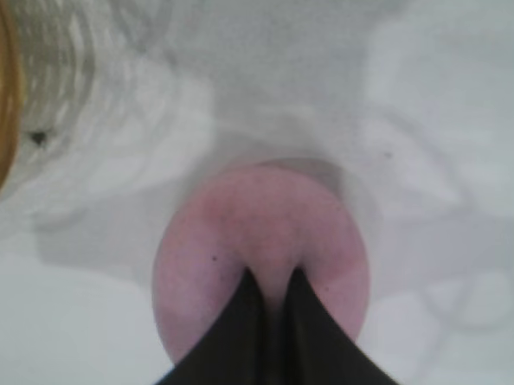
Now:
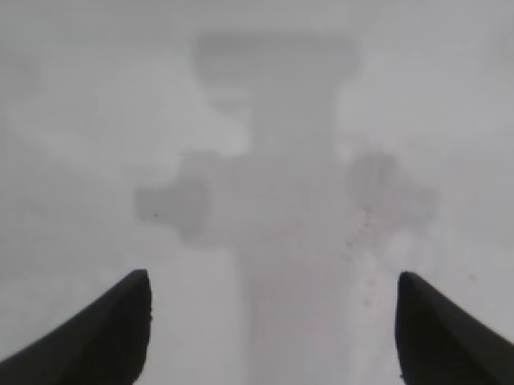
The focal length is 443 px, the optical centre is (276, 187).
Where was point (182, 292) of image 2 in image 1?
[511, 182]
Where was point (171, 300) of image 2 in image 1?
[489, 188]
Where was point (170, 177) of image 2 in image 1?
out of view
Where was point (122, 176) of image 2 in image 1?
out of view
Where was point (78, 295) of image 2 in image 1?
[351, 126]
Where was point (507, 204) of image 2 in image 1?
out of view
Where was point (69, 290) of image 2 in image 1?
[342, 112]
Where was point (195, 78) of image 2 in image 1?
out of view
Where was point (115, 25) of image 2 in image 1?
out of view
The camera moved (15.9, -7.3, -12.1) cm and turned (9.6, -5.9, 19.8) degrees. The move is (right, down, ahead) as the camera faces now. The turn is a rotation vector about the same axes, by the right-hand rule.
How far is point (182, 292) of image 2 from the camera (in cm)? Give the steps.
In image 1: (511, 182)
Lens distortion: small
Without the rotation = (511, 182) rotated by (-9.6, 5.9, -19.8) degrees = (567, 165)
Disparity in x = 567 - 182 = 385 px
Pixels from centre = 567 - 276 = 291 px
Depth = (focal length · move right - pixels from centre · move ahead) / disparity = (443 · 15.9 - 291 · (-12.1)) / 385 = (7043.7 - (-3521.1)) / 385 = 10564.8 / 385 = 27.4 cm
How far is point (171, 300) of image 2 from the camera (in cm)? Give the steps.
In image 1: (489, 188)
Lens distortion: small
Without the rotation = (489, 188) rotated by (-9.6, 5.9, -19.8) degrees = (547, 178)
Disparity in x = 547 - 171 = 376 px
Pixels from centre = 547 - 276 = 271 px
Depth = (focal length · move right - pixels from centre · move ahead) / disparity = (443 · 15.9 - 271 · (-12.1)) / 376 = (7043.7 - (-3279.1)) / 376 = 10322.8 / 376 = 27.5 cm
